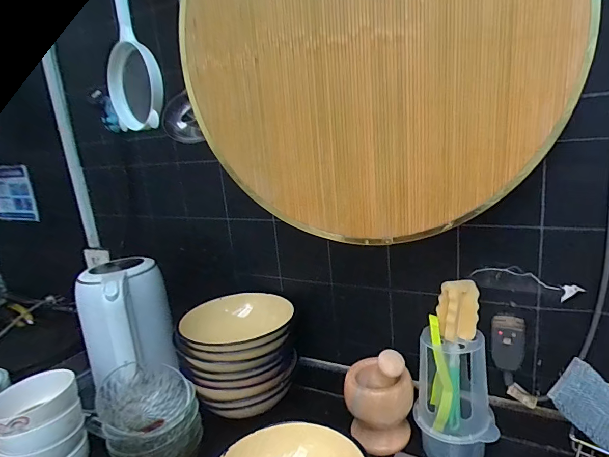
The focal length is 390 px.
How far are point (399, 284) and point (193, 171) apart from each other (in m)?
0.477

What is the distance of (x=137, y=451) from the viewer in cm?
52.8

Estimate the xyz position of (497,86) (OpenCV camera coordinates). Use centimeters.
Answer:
(20.6, -15.2, 39.6)

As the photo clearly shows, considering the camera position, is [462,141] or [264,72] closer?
[462,141]

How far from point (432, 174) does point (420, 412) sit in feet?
1.165

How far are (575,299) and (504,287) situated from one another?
0.290 feet

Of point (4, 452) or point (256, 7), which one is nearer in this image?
point (256, 7)

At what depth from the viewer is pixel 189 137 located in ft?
1.969

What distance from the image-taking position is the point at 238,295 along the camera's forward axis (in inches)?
28.86

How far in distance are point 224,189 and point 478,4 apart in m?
0.517

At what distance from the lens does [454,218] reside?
44.4cm

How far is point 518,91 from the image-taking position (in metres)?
0.392

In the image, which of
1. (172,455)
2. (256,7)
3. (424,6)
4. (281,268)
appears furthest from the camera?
(281,268)

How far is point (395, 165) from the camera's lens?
1.474 ft

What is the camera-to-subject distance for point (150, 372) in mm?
633

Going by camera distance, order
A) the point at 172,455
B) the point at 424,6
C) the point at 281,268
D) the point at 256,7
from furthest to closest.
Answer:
the point at 281,268 → the point at 172,455 → the point at 256,7 → the point at 424,6

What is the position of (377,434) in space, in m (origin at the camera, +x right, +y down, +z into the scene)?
(0.112, 0.314, 0.579)

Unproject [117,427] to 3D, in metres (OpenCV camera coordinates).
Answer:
(-0.254, 0.274, 0.558)

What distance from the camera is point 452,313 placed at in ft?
1.666

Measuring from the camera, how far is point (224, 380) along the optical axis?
61.2cm

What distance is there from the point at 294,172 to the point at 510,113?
0.258 m

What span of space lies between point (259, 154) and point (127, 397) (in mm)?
415

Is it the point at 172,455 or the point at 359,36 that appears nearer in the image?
the point at 359,36
